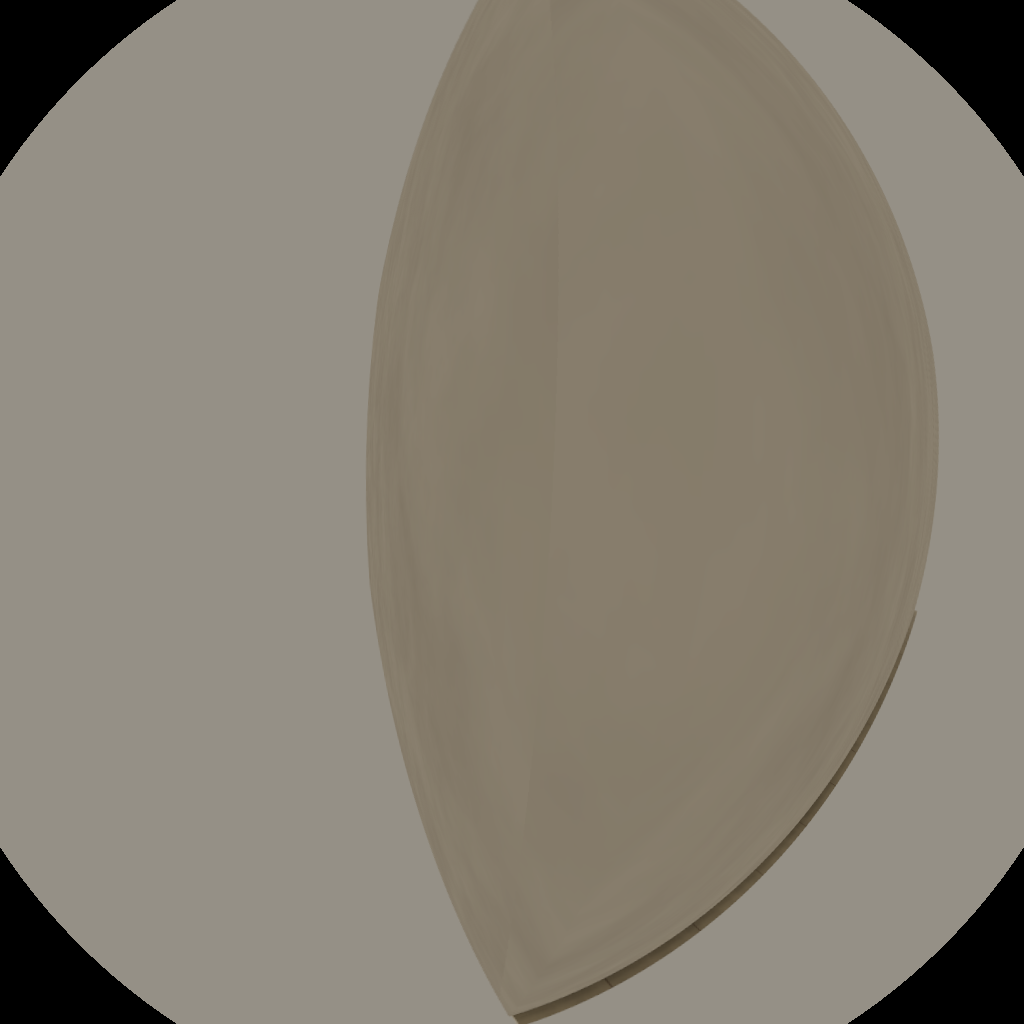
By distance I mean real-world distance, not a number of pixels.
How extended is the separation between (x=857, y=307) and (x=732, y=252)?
15.4 centimetres

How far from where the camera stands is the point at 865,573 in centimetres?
15.9

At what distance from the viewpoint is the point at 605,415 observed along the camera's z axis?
94mm

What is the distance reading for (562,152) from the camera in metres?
0.097

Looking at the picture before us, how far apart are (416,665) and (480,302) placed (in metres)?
0.446

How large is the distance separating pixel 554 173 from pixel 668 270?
0.303ft

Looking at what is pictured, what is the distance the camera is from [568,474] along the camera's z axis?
0.369ft

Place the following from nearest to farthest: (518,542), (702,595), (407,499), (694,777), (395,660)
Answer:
(702,595), (694,777), (518,542), (407,499), (395,660)

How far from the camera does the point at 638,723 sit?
0.266 feet

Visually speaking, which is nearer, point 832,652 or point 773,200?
point 773,200

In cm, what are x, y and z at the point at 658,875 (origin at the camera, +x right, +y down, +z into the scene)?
(7.9, 19.7, 11.8)

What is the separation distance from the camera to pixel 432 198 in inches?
15.14

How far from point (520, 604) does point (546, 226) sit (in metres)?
0.154

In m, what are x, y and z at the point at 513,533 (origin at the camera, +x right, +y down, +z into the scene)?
(0.001, 0.009, 0.152)

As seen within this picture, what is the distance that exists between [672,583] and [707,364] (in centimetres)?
4.7

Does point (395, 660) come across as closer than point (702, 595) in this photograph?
No

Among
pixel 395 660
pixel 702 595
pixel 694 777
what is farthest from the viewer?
pixel 395 660

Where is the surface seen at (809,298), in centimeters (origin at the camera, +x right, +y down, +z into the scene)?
(10.6, -7.6, 8.5)

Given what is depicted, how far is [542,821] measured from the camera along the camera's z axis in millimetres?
129

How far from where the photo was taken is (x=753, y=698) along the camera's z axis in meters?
0.100

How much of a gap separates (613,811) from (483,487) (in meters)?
0.152

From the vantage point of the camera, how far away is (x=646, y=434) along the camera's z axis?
0.264ft
